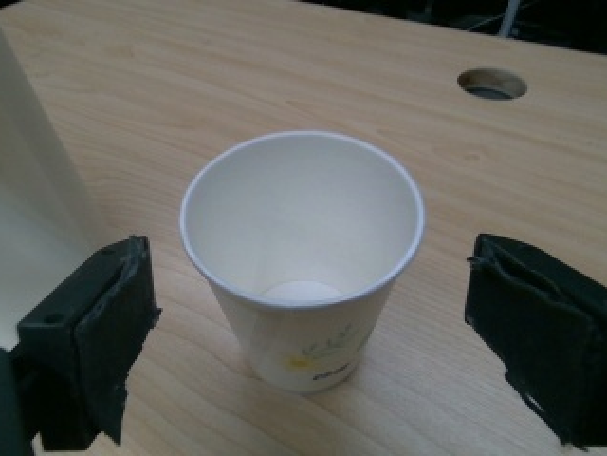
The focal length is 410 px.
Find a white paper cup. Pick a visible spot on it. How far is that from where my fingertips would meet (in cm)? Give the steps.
Where the fingertips would meet: pixel (306, 259), depth: about 11.2 cm
White paper cup: pixel (304, 253), depth: about 17.7 cm
Forward = object depth - fingertip depth = 17.7 - 11.2 = 6.5 cm
Right of the fingertips: about 0.4 cm
Down from the fingertips: about 0.2 cm
Straight-line distance = sqrt(forward^2 + right^2 + down^2) = sqrt(6.5^2 + 0.4^2 + 0.2^2) = 6.5 cm
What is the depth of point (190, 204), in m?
0.125
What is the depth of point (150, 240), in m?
0.226
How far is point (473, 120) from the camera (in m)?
0.283
